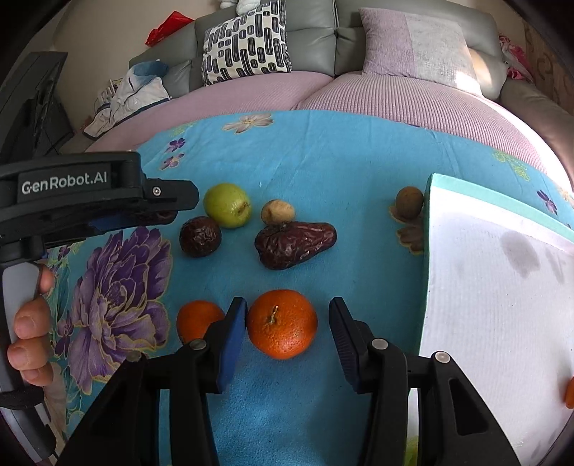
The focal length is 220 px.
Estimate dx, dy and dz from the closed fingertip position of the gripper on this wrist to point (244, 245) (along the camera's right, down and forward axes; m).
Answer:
(-0.033, -0.037, 0.040)

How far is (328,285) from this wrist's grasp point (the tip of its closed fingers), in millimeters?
30

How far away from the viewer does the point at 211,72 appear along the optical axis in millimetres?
631

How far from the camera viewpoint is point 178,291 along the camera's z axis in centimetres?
15.2

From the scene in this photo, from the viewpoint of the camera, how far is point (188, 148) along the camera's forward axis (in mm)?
304

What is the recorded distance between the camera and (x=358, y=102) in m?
0.332

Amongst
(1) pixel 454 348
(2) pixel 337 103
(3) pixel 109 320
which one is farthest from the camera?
(2) pixel 337 103

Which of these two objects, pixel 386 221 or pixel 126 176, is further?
pixel 386 221

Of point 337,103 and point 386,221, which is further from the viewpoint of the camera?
point 337,103

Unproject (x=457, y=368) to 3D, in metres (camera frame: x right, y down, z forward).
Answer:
(0.063, 0.045, 0.053)

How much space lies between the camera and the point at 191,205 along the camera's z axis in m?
0.124

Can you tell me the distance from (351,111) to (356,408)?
403 mm

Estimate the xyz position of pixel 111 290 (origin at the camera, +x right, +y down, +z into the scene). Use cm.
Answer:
(-17.1, 4.3, 16.2)

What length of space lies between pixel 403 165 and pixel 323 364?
0.666 ft

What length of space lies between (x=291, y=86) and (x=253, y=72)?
9.97 inches

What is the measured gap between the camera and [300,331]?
102 mm

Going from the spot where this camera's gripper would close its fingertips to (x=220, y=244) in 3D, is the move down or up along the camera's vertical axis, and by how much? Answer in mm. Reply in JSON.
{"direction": "up", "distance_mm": 38}

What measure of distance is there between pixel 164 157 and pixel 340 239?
0.316m

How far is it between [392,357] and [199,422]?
66mm

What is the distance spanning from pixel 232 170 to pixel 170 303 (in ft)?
0.533

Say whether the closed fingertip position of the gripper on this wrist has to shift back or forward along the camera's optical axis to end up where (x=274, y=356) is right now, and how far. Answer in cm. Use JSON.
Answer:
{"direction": "back", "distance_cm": 2.5}

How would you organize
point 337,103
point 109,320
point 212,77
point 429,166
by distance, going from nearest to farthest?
point 109,320
point 429,166
point 337,103
point 212,77

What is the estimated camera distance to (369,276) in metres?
0.136

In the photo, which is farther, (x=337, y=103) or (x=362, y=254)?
(x=337, y=103)

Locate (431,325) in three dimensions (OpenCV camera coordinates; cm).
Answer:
(8.7, 4.8, 10.5)

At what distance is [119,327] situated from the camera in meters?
0.138

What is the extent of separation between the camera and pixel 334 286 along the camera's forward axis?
13.6cm
